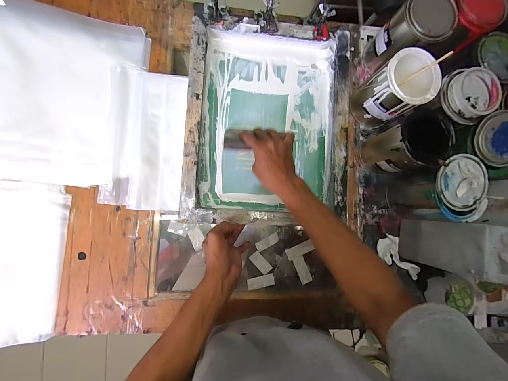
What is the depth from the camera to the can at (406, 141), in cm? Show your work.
Edges: (358, 150), (454, 133)
Physical span parallel to the image plane ≈ 21.1 cm
Apparent span = √((454 - 358)² + (150 - 133)²) = 97 px
Focal length ≈ 230 px
Depth = focal length · physical span / apparent span = 230 · 21.1 / 97 = 50.0 cm
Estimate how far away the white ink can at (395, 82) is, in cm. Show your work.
Edges: (362, 125), (435, 58)
Physical span parallel to the image plane ≈ 21.8 cm
Apparent span = √((435 - 362)² + (125 - 58)²) = 99 px
Depth = focal length · physical span / apparent span = 230 · 21.8 / 99 = 50.6 cm
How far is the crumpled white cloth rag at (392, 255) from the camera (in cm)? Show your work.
Edges: (384, 238), (414, 280)
Physical span parallel to the image plane ≈ 12.4 cm
Apparent span = √((414 - 384)² + (280 - 238)²) = 52 px
Depth = focal length · physical span / apparent span = 230 · 12.4 / 52 = 54.8 cm
